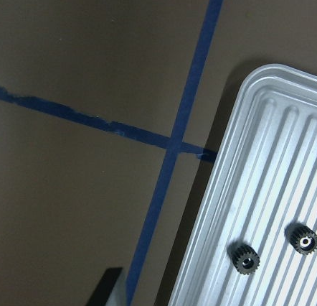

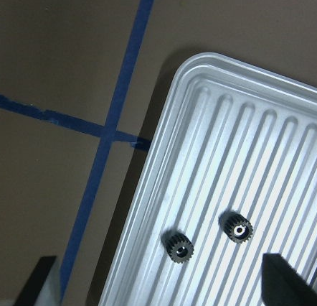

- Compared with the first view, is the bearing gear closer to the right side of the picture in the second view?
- No
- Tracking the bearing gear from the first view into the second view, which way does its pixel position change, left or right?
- Left
